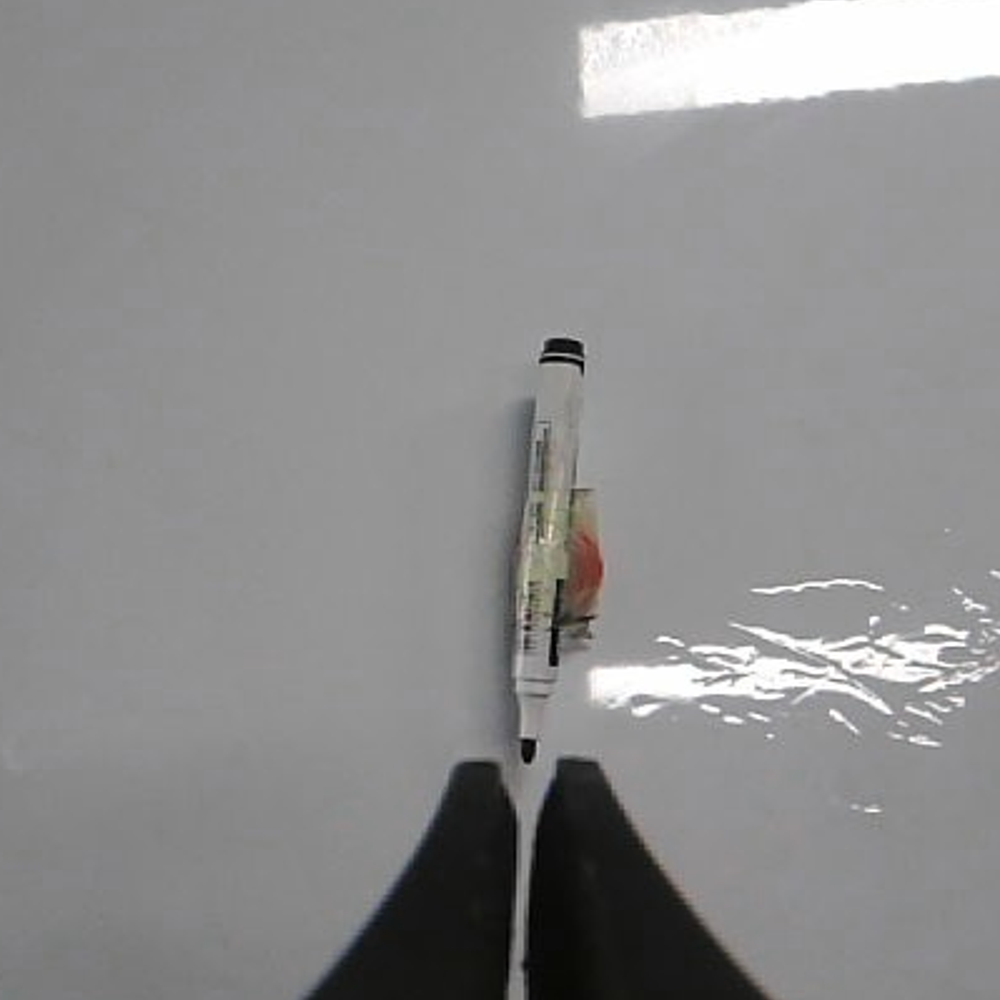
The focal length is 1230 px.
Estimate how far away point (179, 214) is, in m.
0.44
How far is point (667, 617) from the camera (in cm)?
41.4
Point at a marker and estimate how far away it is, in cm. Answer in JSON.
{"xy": [555, 434], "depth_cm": 41.0}
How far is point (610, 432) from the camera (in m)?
0.43
